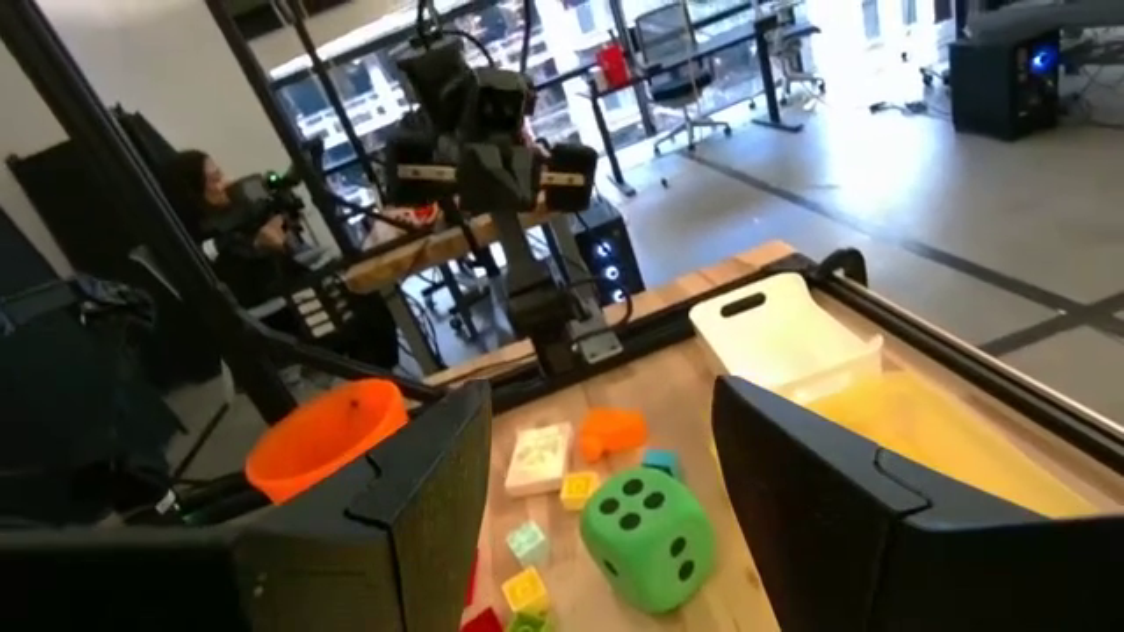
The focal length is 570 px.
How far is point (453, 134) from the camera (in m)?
0.523
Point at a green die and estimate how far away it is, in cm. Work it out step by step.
Position in the image: (645, 524)
Endpoints: (604, 483), (694, 591)
Span in the image = √((694 − 604)² + (591 − 483)²) = 141 px
True span ≈ 10.5 cm
Distance = focal length × true span / span in the image = 570 × 10.5 / 141 = 42.4 cm
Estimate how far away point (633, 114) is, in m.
4.871
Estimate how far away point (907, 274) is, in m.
2.266
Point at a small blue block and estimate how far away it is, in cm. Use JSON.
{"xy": [664, 457], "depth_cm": 54.8}
